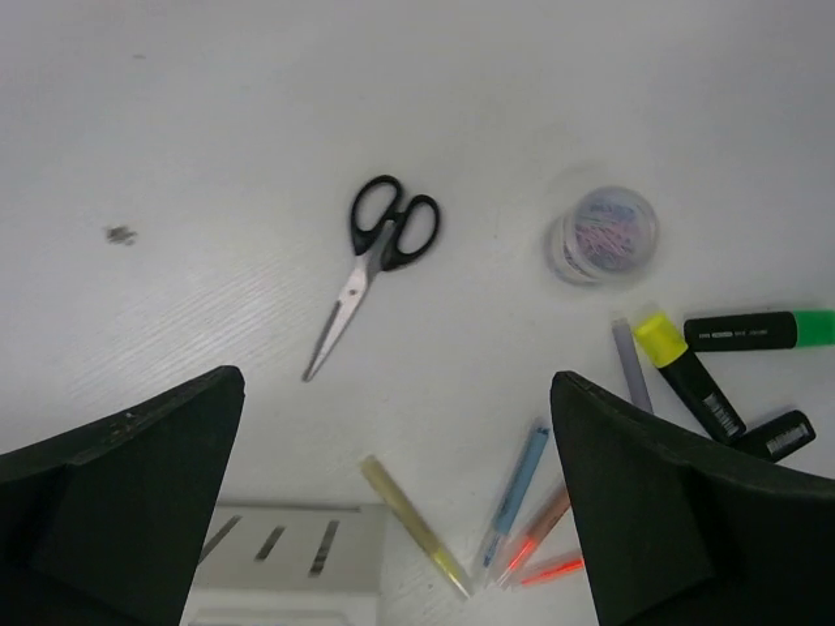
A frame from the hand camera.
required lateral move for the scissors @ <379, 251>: left
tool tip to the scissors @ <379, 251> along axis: 18.7 cm
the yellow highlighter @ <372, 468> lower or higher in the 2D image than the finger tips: lower
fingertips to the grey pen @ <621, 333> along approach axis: 14.5 cm
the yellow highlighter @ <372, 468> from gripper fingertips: 22.6 cm
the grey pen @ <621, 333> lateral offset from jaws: 15.6 cm to the right
